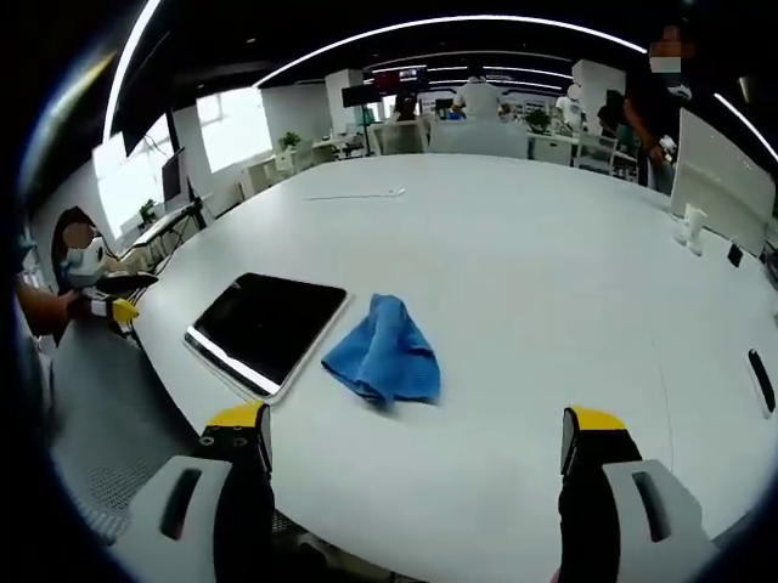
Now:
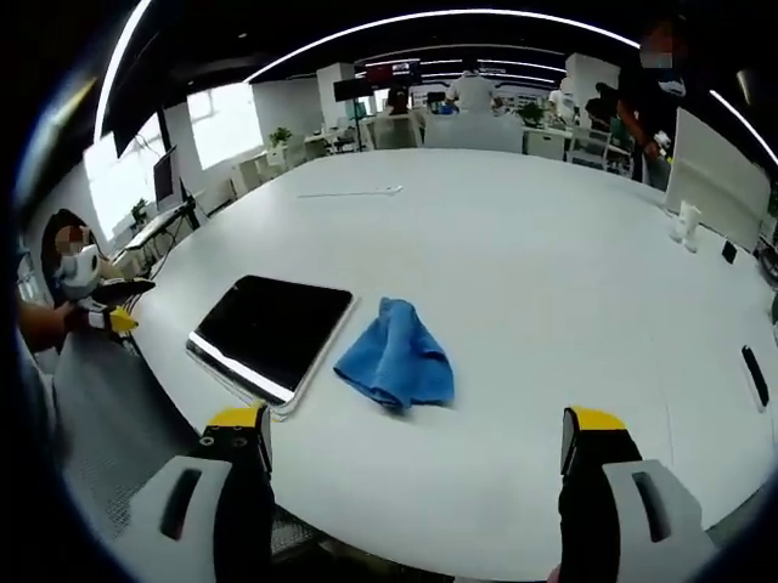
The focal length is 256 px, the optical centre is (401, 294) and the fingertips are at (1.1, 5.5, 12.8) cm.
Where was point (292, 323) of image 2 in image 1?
[286, 319]
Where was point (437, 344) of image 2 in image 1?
[425, 341]
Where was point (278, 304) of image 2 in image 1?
[275, 300]
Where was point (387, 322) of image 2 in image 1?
[375, 317]
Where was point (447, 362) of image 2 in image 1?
[435, 359]
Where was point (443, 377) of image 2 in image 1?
[429, 374]
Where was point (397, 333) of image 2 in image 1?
[384, 329]
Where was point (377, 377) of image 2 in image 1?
[361, 370]
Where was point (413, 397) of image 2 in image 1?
[397, 393]
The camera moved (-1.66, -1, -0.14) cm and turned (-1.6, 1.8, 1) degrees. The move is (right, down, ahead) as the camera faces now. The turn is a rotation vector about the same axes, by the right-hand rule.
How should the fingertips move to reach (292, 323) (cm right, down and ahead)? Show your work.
In image 1: (286, 319)
Lens distortion: too large to triangulate
Depth: about 26.9 cm
Right of the camera: about -12.3 cm
Down from the camera: about 3.3 cm
Offset = (right, down, depth) - fingertips = (-12.3, 3.3, 26.9) - (1.1, 5.5, 12.8) = (-13.4, -2.2, 14.1) cm
Between the fingers? no
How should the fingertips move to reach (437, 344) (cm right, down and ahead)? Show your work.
In image 1: (425, 341)
Lens distortion: small
Without the rotation = (425, 341) rotated by (1.6, -1.8, -1) degrees = (418, 333)
Shift in x = 418 - 437 = -19 px
Pixels from centre = 418 - 401 = 17 px
Depth = (focal length * move right - pixels from centre * move ahead) / shift = (256 * (-1.66) - 17 * (-0.14)) / (-19) = (-424.96 - (-2.38)) / (-19) = -422.58 / (-19) = 22.2 cm
Right of the camera = (x - centre x) * depth / focal length = (437 - 401) * 22.2 / 256 = 3.1 cm
Down from the camera = (y - centre y) * depth / focal length = (344 - 294) * 22.2 / 256 = 4.3 cm
Offset = (right, down, depth) - fingertips = (3.1, 4.3, 22.2) - (1.1, 5.5, 12.8) = (2.0, -1.2, 9.4) cm
Between the fingers? no
